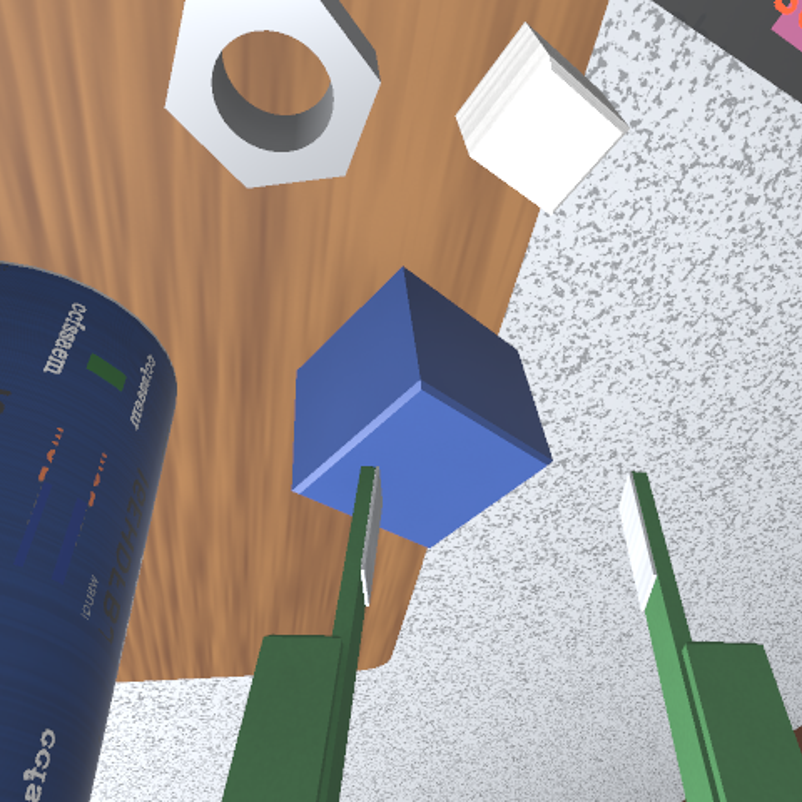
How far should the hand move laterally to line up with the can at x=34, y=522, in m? left: 0.079 meters
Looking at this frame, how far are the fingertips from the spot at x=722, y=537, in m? 0.167 meters
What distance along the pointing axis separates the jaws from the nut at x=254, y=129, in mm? 27 millimeters
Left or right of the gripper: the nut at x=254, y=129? left
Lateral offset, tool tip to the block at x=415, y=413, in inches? left: 0.7 inches
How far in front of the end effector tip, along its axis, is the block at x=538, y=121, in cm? 2.3 centimeters
